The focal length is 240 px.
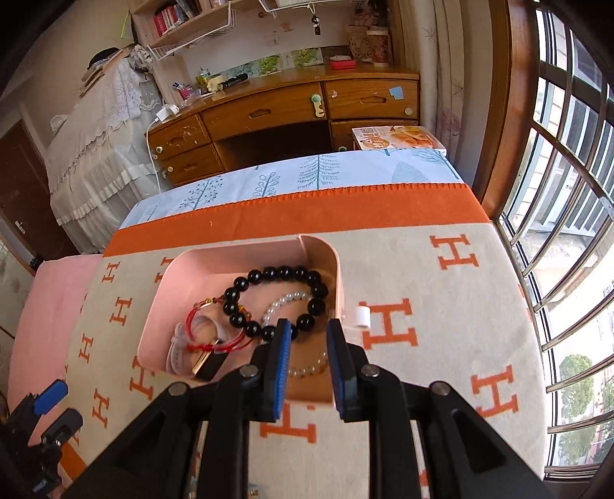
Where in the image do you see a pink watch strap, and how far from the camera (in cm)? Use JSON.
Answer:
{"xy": [180, 346], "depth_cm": 19.4}

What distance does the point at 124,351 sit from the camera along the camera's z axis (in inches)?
8.51

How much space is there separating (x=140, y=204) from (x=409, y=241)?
1.841 ft

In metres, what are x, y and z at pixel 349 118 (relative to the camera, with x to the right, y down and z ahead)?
(0.148, -0.529, 0.725)

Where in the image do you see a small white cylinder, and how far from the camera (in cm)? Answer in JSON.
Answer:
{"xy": [363, 317], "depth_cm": 16.4}

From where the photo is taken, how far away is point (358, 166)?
13.06 inches

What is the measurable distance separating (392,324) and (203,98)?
1267 mm

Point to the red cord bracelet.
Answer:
[215, 342]

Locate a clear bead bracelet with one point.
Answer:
(284,301)

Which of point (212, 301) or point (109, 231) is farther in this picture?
point (109, 231)

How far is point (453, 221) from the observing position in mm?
233

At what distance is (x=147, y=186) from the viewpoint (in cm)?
96.8

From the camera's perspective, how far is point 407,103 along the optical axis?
627 millimetres

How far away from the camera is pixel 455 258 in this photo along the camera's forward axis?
0.206m

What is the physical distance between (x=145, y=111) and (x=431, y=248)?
4.553 ft

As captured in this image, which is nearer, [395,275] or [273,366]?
[273,366]

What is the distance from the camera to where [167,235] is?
0.327 meters

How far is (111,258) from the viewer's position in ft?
1.114

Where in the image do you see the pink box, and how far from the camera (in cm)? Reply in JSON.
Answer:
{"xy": [161, 307], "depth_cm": 19.8}

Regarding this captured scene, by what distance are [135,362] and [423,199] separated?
407mm

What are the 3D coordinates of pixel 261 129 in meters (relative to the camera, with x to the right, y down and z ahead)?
(-0.183, -0.528, 0.800)
